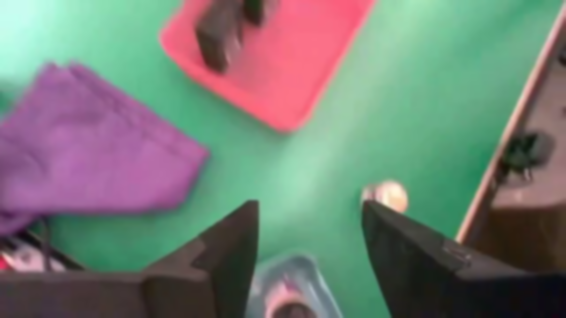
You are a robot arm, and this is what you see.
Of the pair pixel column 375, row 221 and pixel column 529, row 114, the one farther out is pixel column 529, row 114.
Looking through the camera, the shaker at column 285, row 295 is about 27.1 cm away.
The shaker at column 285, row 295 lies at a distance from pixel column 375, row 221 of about 21.1 cm.
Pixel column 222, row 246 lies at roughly 6.9 cm from the camera.
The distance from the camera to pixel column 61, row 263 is 30.9 cm.
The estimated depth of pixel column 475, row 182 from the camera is 41.2 cm.
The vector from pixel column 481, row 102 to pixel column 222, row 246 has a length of 49.5 cm.
